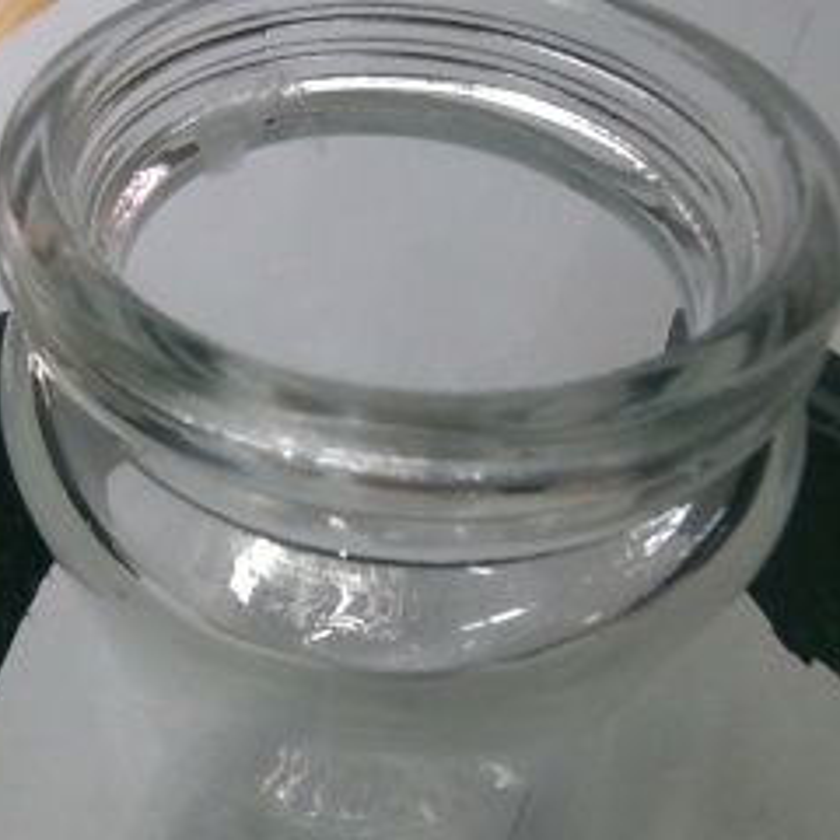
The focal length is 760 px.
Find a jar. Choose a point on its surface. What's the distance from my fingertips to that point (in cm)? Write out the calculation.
Where the fingertips would meet: at (359, 387), depth ≈ 10.8 cm
Jar: at (432, 246), depth ≈ 24.3 cm
Forward = object depth - fingertip depth = 24.3 - 10.8 = 13.5 cm
Right of the fingertips ≈ 2.9 cm
Down from the fingertips ≈ -5.1 cm
Straight-line distance = sqrt(forward^2 + right^2 + down^2) = sqrt(13.5^2 + 2.9^2 + (-5.1)^2) = 14.7 cm
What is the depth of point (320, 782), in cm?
14.9
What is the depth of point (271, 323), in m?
0.225
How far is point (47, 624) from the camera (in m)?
0.176
